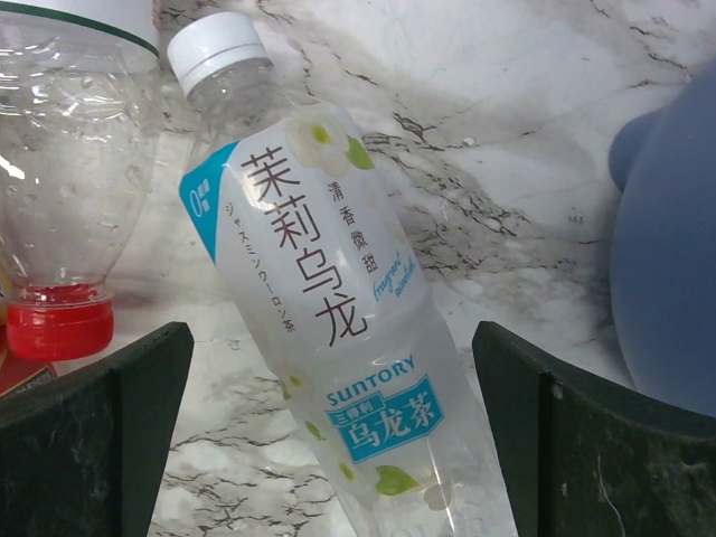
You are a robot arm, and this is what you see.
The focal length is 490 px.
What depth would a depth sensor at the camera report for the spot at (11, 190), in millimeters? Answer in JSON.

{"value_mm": 143}

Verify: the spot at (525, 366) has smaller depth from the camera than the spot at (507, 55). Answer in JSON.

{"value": true}

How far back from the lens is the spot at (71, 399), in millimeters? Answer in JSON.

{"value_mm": 87}

